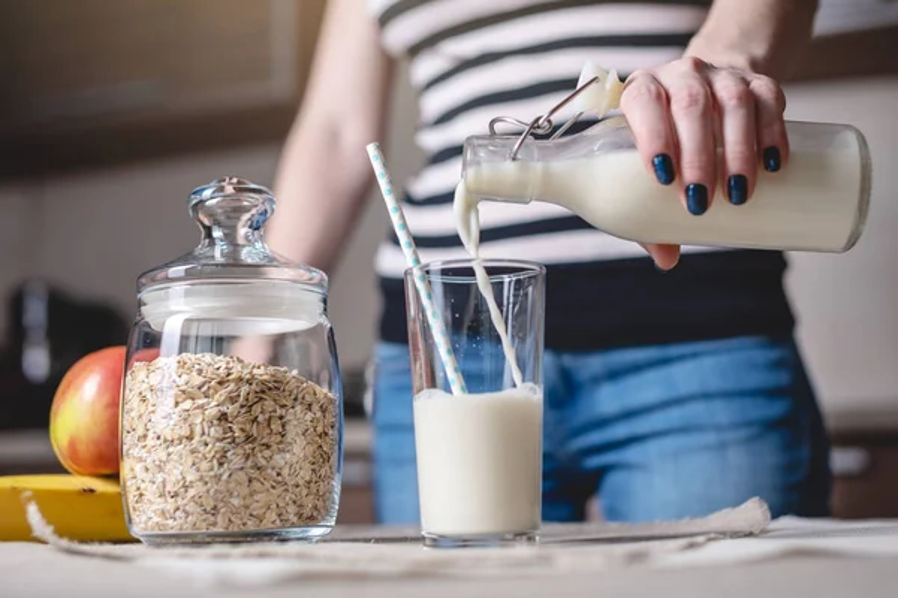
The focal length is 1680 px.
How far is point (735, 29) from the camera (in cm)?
100.4
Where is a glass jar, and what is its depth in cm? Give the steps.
Location: (232, 387)
Opposite edges: (229, 540), (235, 178)
Size in the image = sqrt((235 - 229)^2 + (540 - 178)^2) = 362 px
True size ≈ 18.9 cm
Depth = focal length * true size / size in the image = 1680 * 18.9 / 362 = 87.7 cm
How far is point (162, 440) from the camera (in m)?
0.86
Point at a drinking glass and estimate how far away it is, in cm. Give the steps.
Location: (490, 410)
Opposite edges: (478, 544), (481, 260)
Size in the image = sqrt((481 - 478)^2 + (544 - 260)^2) = 284 px
True size ≈ 14.5 cm
Depth = focal length * true size / size in the image = 1680 * 14.5 / 284 = 85.8 cm
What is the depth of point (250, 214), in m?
0.93
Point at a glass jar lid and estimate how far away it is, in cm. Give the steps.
Location: (232, 242)
Opposite edges: (144, 272), (327, 277)
Size in the image = sqrt((327 - 144)^2 + (277 - 272)^2) = 183 px
True size ≈ 10.0 cm
Depth = focal length * true size / size in the image = 1680 * 10.0 / 183 = 91.8 cm
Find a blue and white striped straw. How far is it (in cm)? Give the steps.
Location: (418, 269)
Opposite edges: (370, 144), (460, 392)
Size in the image = sqrt((460 - 370)^2 + (392 - 144)^2) = 264 px
True size ≈ 13.6 cm
Depth = focal length * true size / size in the image = 1680 * 13.6 / 264 = 86.5 cm
